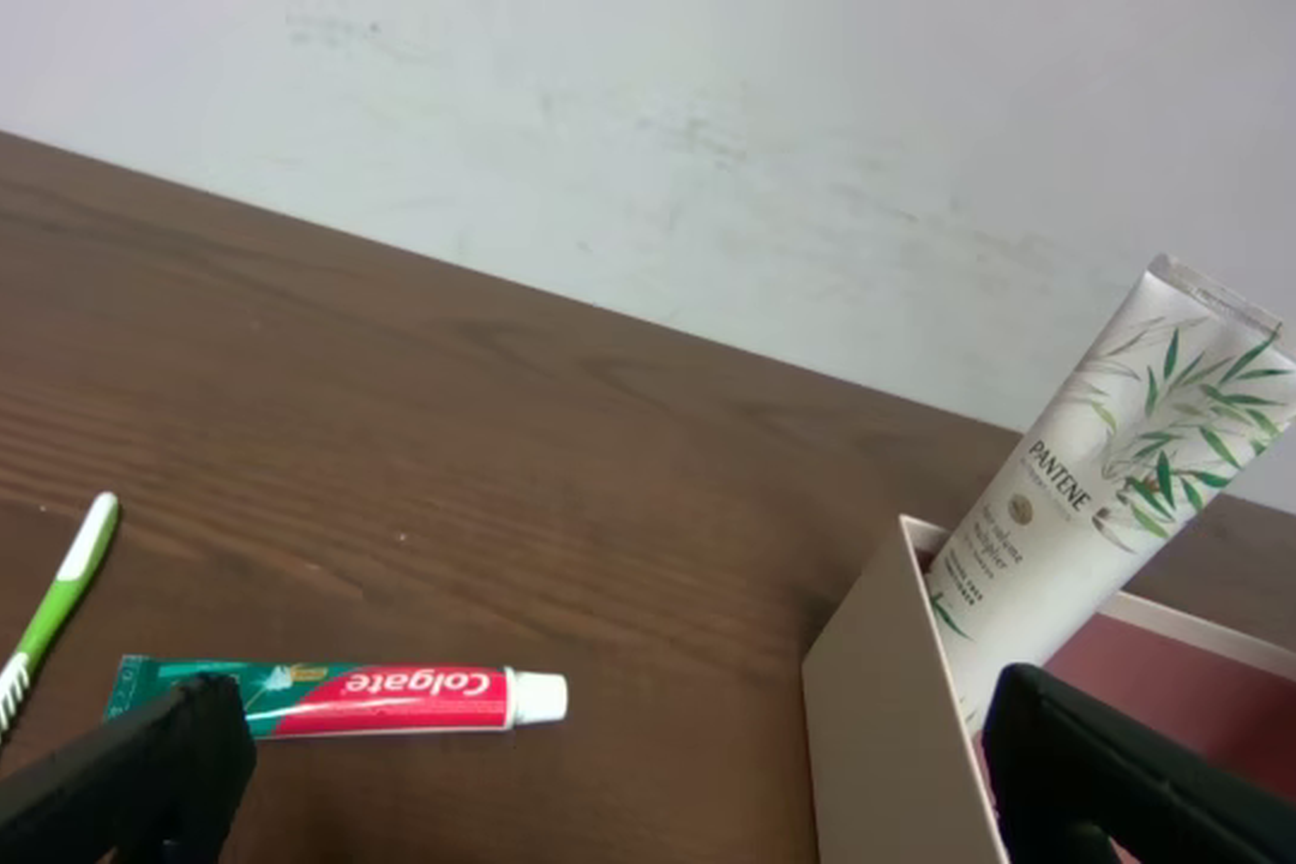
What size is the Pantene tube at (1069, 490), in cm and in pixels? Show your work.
Physical span ≈ 13.0 cm
Opposite edges: (937, 618), (1258, 308)
Span in the image = sqrt((1258 - 937)^2 + (618 - 308)^2) = 446 px
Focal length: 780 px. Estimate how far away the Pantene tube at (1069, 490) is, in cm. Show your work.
Distance from the camera = focal length * physical span / span in the image = 780 * 13.0 / 446 = 22.7 cm
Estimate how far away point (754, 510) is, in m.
0.451
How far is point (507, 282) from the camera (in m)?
0.608
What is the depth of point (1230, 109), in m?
0.533
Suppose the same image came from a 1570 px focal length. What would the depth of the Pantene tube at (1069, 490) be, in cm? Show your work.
Distance from the camera = focal length * physical span / span in the image = 1570 * 13.0 / 446 = 45.8 cm
